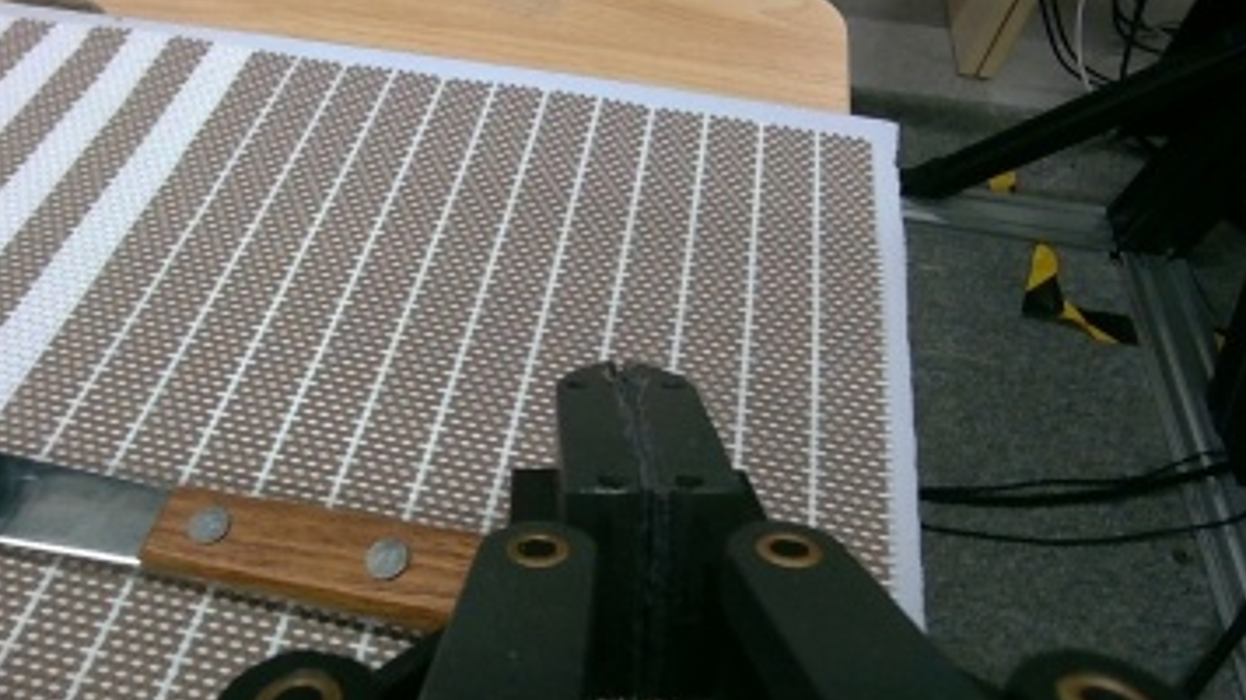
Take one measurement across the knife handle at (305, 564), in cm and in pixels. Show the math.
Real size ≈ 1.3 cm
Edges: (300, 596), (316, 510)
Size in the image = √((316 − 300)² + (596 − 510)²) = 87 px
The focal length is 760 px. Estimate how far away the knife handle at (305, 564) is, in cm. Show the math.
Depth = focal length × real size / size in the image = 760 × 1.3 / 87 = 11.4 cm
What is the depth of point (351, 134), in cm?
17.3
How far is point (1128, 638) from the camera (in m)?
0.731
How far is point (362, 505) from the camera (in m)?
0.123
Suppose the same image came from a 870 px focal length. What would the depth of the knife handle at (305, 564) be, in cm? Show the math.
Depth = focal length × real size / size in the image = 870 × 1.3 / 87 = 13.0 cm
